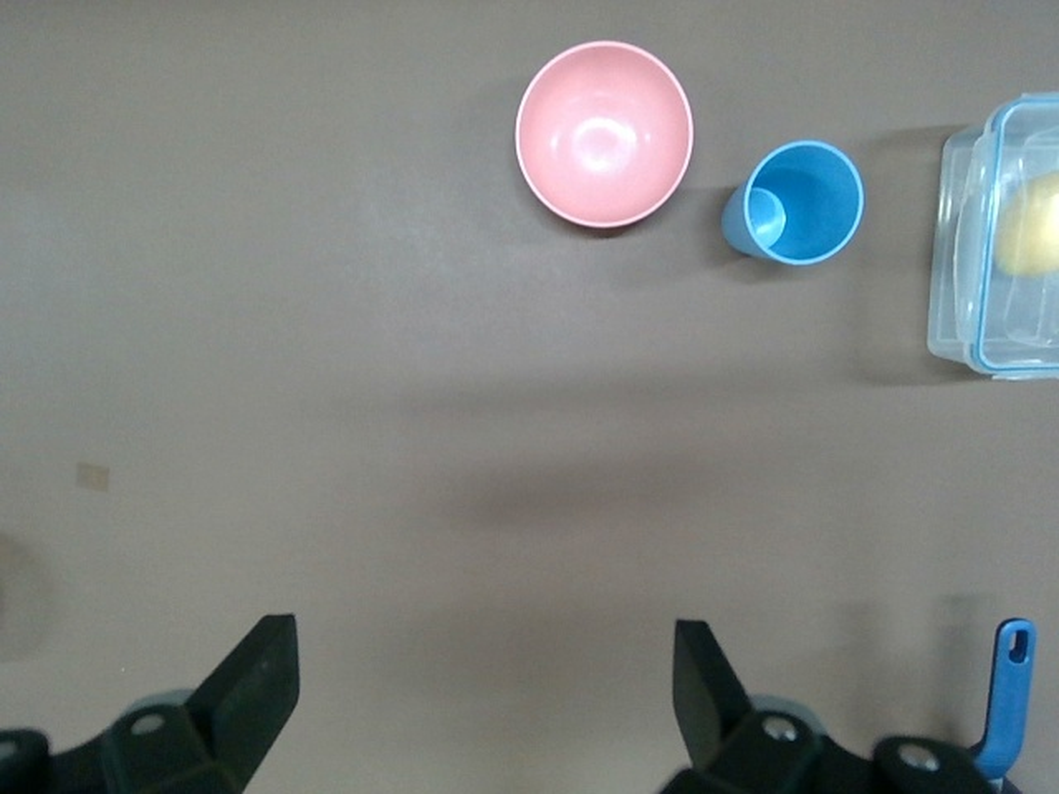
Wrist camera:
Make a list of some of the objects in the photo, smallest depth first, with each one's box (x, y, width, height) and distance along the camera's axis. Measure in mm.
- clear plastic container: [928, 94, 131, 285], 499 mm
- blue cup: [721, 141, 143, 125], 510 mm
- pink bowl: [515, 41, 178, 187], 527 mm

